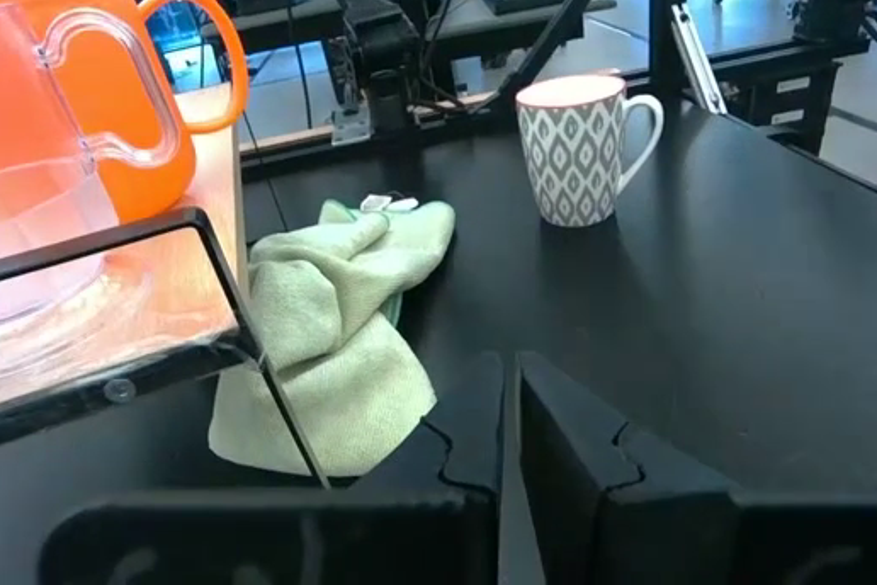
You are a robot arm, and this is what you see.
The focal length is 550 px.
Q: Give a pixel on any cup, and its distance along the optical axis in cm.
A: (x=26, y=220), 14.0 centimeters
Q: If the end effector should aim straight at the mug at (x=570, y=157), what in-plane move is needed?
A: Slide 7.4 centimeters right and 0.2 centimeters up.
